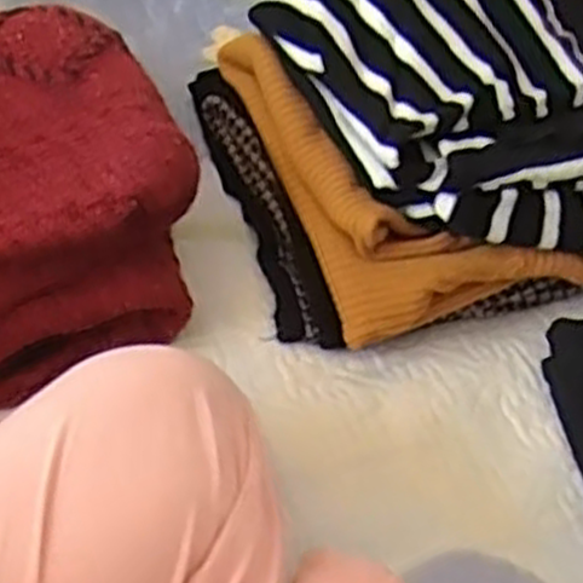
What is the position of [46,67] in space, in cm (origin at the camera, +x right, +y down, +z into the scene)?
(-15.7, -14.4, 60.7)

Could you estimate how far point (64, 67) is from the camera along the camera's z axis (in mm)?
606

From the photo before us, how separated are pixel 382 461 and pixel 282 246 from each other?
0.167 meters

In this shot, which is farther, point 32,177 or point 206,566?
point 32,177

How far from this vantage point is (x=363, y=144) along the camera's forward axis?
0.604m

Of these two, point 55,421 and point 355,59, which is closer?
point 55,421

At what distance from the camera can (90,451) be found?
40.7 centimetres

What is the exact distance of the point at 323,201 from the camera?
0.623 m

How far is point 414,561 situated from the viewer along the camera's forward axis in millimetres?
545

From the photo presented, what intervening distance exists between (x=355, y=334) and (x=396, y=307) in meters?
0.030

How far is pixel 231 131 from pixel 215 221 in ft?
0.241

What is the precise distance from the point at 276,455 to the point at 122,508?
0.180 m

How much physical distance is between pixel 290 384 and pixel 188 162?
152 mm

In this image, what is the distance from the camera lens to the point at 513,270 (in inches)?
24.93

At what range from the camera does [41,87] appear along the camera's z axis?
0.600m

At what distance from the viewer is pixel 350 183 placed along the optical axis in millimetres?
625

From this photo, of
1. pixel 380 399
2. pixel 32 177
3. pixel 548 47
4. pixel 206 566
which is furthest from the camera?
pixel 548 47

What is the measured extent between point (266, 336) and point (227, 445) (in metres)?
0.197

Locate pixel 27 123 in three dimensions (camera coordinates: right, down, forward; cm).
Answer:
(-16.3, -10.4, 58.2)

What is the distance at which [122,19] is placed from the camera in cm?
80.8

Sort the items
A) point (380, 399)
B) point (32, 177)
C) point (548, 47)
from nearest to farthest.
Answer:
point (32, 177)
point (380, 399)
point (548, 47)

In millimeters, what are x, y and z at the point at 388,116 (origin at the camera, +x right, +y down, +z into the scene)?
(58, -108, 620)

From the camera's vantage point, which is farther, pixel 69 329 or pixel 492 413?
pixel 492 413
